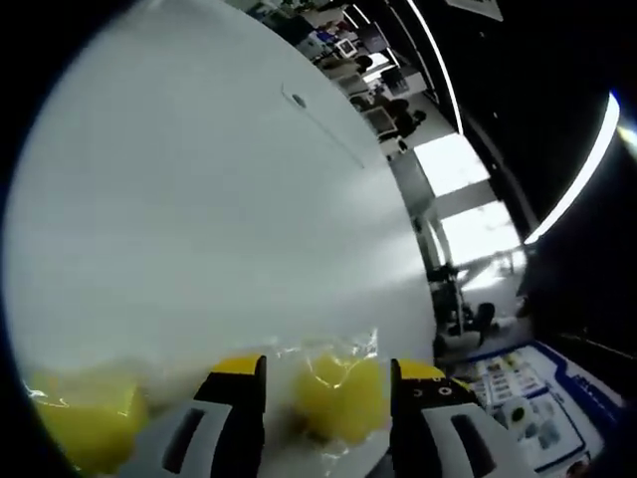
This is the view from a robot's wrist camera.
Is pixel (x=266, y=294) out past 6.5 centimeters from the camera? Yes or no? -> Yes
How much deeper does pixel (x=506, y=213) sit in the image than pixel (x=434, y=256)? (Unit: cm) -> by 154.0 centimeters
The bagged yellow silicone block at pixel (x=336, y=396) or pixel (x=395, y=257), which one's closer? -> I'd say the bagged yellow silicone block at pixel (x=336, y=396).
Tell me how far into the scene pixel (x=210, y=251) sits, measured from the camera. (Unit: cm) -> About 12.3 centimeters.
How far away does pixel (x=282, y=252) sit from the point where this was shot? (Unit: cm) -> Around 17.9 centimeters.
